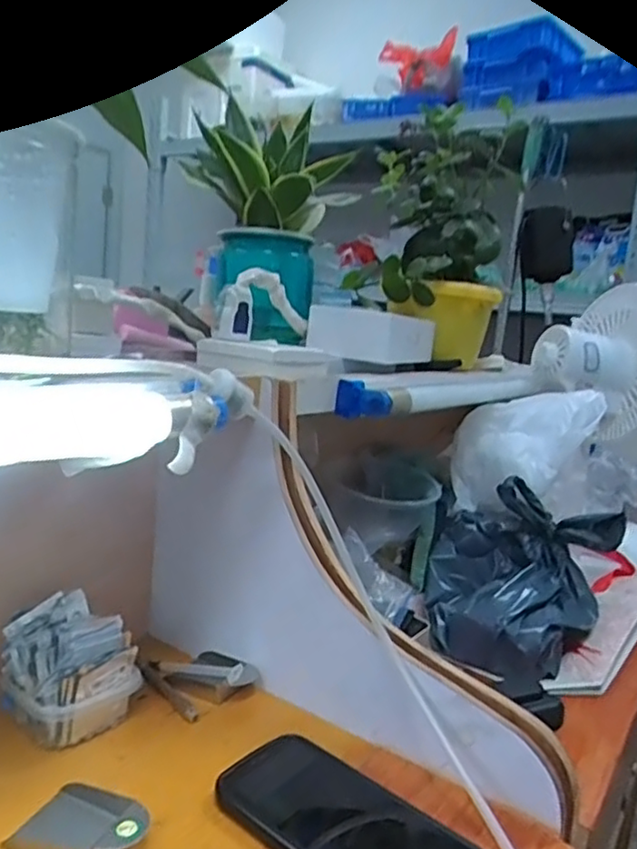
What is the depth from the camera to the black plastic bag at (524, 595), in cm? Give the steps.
Opposite edges: (523, 480), (461, 663)
Physical span parallel to the image plane: about 19.6 cm
Span in the image = sqrt((523 - 461)^2 + (663 - 480)^2) = 193 px
Focal length: about 650 px
Depth = focal length * physical span / span in the image = 650 * 19.6 / 193 = 66.0 cm
